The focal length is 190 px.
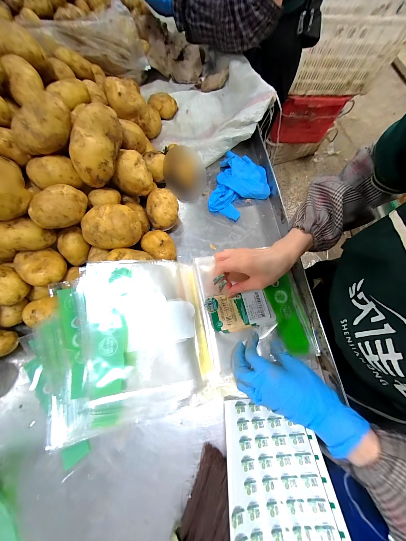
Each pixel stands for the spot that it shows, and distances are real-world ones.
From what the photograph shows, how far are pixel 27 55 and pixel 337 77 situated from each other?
1.465m

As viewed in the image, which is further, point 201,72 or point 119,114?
point 201,72

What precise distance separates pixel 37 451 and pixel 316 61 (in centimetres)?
176.8

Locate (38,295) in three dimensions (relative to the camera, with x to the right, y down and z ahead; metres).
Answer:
(-0.294, 0.044, 0.339)

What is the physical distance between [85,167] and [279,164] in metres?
1.744

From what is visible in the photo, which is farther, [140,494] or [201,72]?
[201,72]

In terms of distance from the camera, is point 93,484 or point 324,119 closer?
point 93,484

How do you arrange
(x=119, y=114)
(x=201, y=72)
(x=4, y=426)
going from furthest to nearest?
(x=201, y=72) → (x=119, y=114) → (x=4, y=426)

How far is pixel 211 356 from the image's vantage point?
1.051 ft

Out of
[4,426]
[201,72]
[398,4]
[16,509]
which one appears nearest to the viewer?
[16,509]

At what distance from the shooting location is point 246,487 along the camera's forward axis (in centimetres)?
24.8

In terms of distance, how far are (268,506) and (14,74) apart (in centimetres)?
75.3

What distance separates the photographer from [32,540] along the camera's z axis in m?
0.261

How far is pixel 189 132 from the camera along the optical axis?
0.518 m

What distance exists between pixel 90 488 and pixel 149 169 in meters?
0.561

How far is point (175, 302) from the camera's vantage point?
315mm

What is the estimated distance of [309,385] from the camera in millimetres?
249

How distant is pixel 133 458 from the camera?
0.295 meters

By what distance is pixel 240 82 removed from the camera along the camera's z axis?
52.9 cm

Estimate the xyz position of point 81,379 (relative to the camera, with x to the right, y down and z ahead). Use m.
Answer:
(-0.197, 0.177, 0.307)

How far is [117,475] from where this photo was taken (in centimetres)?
29.0

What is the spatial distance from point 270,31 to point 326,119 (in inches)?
43.11

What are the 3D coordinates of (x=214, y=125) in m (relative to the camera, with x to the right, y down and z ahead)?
(0.030, -0.374, 0.489)
